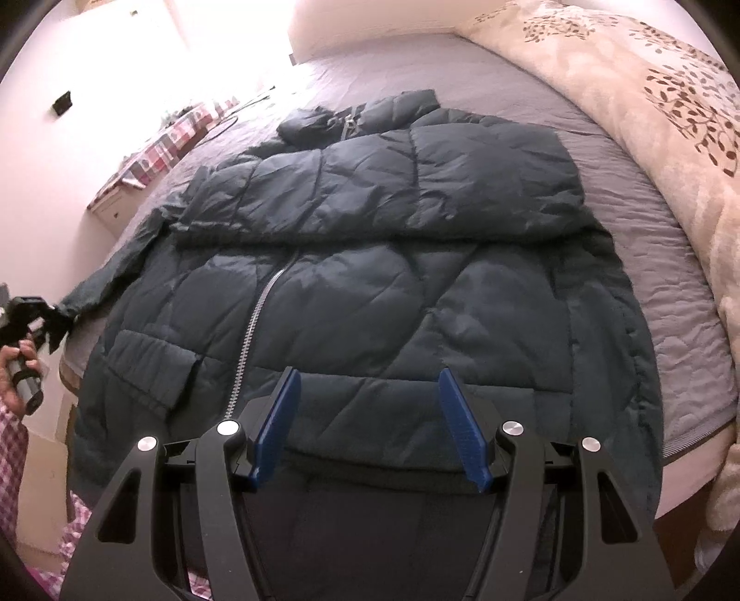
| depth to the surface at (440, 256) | 19 cm |
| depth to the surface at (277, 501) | 13 cm |
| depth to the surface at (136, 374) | 18 cm |
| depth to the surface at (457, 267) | 18 cm |
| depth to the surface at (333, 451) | 13 cm |
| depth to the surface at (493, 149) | 22 cm |
